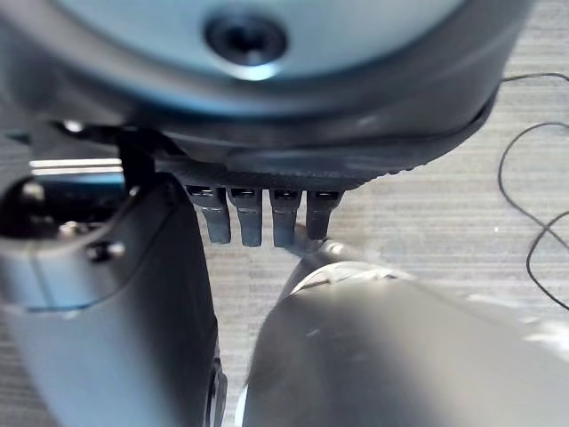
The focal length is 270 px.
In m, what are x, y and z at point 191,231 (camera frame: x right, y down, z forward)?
(-0.023, 0.002, 0.067)

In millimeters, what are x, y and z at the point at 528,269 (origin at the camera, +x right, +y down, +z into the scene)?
(539, 102, 586)

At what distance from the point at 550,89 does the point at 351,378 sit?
84.0 centimetres

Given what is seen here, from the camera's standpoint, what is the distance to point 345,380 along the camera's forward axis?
0.07 m

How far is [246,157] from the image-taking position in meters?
0.07

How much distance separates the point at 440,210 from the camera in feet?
2.02

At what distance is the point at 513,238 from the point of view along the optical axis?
591 millimetres

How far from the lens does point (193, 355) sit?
6.7 centimetres

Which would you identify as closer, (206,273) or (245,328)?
(206,273)

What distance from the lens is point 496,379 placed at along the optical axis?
2.86 inches

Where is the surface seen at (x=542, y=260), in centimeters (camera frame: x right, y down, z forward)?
(56.8, 8.0, 58.2)

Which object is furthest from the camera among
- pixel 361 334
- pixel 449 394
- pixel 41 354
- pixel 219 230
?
pixel 219 230

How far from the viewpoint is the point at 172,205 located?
0.200 feet

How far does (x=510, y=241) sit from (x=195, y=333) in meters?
0.74

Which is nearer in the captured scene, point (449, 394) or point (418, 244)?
point (449, 394)

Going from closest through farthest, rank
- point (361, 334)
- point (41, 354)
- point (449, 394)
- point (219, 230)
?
point (41, 354)
point (449, 394)
point (361, 334)
point (219, 230)

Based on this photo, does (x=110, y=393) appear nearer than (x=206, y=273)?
Yes

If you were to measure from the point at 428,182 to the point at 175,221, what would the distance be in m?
0.67

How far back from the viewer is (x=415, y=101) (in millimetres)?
51

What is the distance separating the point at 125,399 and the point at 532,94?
2.809 ft

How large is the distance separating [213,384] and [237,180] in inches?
2.67

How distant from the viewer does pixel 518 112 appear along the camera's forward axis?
0.59m

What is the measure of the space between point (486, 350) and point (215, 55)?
0.361 ft
